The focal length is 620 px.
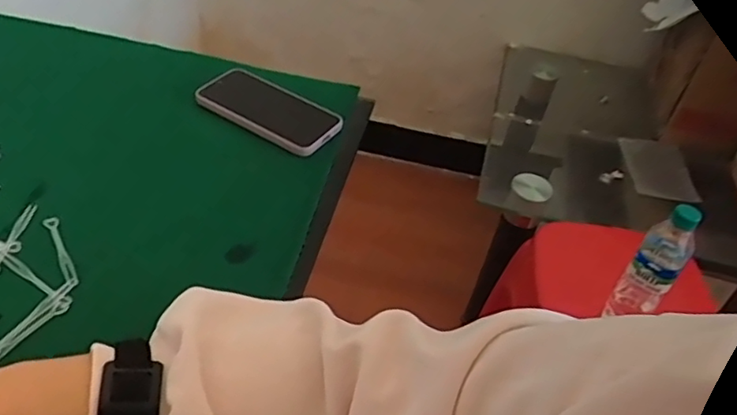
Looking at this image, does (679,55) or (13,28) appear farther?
(679,55)

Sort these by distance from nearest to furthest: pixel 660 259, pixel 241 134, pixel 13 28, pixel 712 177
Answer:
pixel 241 134
pixel 13 28
pixel 660 259
pixel 712 177

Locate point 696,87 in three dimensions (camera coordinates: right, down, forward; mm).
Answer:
(608, -222, 1157)

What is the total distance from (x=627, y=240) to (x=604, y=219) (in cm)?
36.7

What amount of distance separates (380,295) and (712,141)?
79.1 cm

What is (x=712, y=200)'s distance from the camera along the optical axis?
1199mm

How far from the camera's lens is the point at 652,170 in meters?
1.169

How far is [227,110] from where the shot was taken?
2.223ft

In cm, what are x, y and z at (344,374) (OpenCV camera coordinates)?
(-1.5, 10.7, 39.9)

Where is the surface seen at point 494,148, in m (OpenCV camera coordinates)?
(0.343, -0.160, 1.704)

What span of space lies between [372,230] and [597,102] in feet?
2.146

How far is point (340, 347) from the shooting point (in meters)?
0.394

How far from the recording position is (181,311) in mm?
408

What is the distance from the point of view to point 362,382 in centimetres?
37.7

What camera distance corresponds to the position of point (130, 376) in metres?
0.382

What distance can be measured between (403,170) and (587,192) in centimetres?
56.4

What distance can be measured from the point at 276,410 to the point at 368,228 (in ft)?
4.211

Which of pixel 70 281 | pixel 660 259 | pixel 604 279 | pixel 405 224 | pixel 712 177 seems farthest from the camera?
pixel 405 224

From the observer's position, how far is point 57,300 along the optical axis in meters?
0.492

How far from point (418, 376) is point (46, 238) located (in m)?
0.357

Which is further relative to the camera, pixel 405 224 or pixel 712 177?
pixel 405 224

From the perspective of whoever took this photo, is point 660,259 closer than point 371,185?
Yes

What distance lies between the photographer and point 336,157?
665mm
